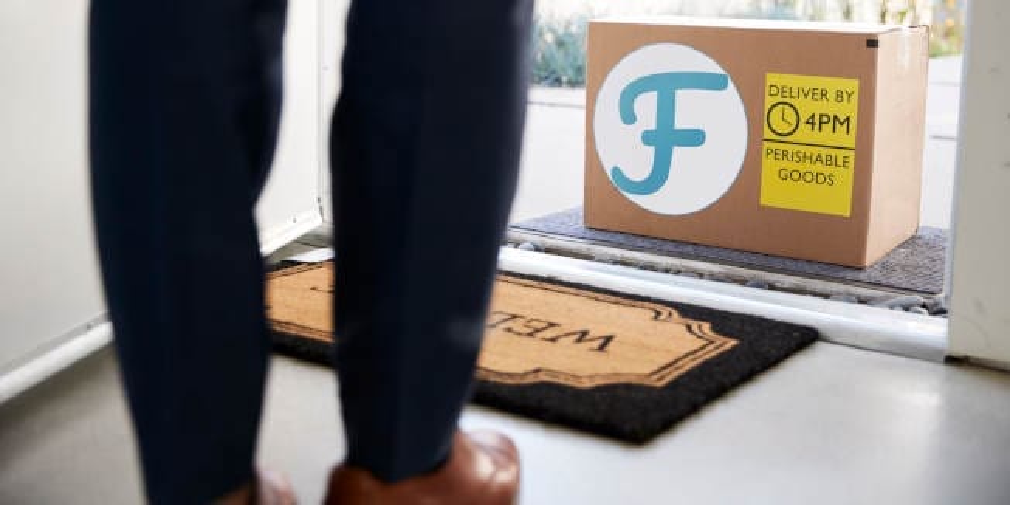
depth to the coir doormat at pixel x=573, y=350:
231 centimeters
the cardboard delivery box at pixel x=756, y=133 to the dark grey outer mat at pixel x=885, y=273 straight line:
27 centimeters
longest side of the cardboard delivery box at pixel x=756, y=133:
48 centimeters
